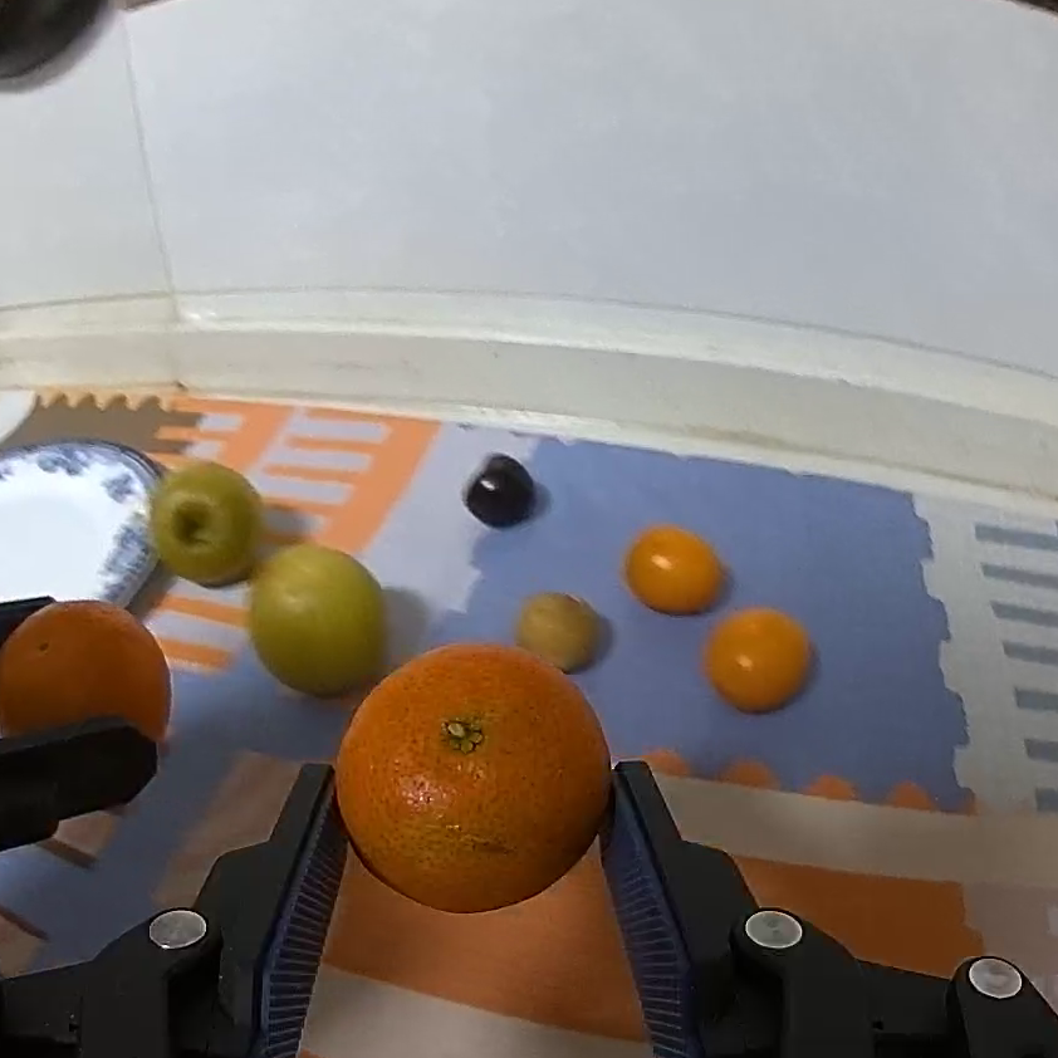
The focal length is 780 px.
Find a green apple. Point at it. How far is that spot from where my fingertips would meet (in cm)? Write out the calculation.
Where the fingertips would meet: pixel (479, 787), depth ≈ 12.9 cm
Green apple: pixel (206, 507), depth ≈ 28.8 cm
Ahead = object depth - fingertip depth = 28.8 - 12.9 = 15.9 cm
Right of the fingertips ≈ -10.5 cm
Down from the fingertips ≈ -6.2 cm
Straight-line distance = √(ahead² + right² + down²) = √(15.9² + (-10.5)² + (-6.2)²) = 20.0 cm
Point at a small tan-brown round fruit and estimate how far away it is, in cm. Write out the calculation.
Location: (556, 625)
Opposite edges: (521, 607), (597, 649)
Size in the image = √((597 - 521)² + (649 - 607)²) = 87 px
Real size ≈ 2.9 cm
Depth = focal length · real size / size in the image = 780 · 2.9 / 87 = 26.0 cm
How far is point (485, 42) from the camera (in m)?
0.298
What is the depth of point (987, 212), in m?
0.273
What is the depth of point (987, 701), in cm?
23.7
